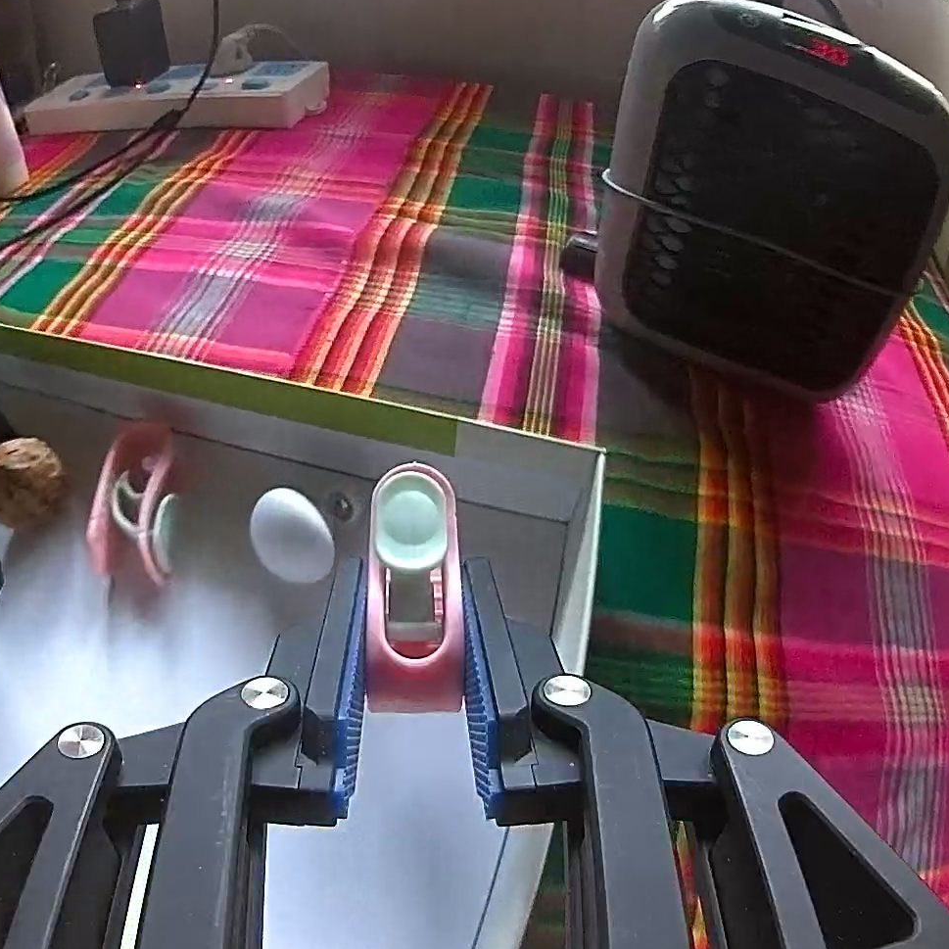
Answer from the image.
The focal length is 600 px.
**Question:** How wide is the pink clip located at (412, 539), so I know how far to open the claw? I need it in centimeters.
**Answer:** 1.7

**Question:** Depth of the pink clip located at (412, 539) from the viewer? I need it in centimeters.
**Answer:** 11.4

